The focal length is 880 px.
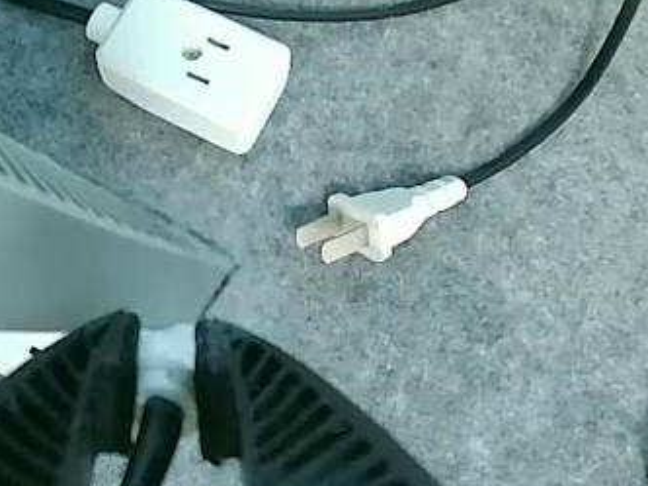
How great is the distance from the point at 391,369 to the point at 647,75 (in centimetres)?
13.4

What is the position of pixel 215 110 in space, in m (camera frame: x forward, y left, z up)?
(0.234, 0.029, 0.036)

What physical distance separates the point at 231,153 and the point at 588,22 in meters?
0.131

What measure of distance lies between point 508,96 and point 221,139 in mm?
100

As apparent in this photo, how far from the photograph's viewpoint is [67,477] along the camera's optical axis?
9.8 cm

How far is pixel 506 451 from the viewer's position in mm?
259

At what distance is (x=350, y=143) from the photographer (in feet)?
0.882

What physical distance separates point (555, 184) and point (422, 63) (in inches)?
2.20

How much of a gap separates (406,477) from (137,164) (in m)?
0.171

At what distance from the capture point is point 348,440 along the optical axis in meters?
0.104

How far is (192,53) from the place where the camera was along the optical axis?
237mm

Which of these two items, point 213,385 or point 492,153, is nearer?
point 213,385

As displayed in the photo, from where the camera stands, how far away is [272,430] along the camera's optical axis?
0.351 feet

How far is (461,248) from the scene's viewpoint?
271 millimetres

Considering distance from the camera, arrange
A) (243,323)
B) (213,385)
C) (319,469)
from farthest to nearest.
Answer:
(243,323) > (213,385) > (319,469)

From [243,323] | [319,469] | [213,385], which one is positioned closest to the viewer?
[319,469]

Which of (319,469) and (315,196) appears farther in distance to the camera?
(315,196)

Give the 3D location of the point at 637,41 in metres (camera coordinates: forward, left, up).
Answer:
(0.302, -0.104, 0.067)

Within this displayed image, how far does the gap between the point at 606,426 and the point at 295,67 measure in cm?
13.9

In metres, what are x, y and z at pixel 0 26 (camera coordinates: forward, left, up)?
(0.249, 0.095, 0.064)

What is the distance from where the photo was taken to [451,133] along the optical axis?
0.913ft

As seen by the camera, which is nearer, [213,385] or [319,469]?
[319,469]

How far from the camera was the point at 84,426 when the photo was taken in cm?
10.6
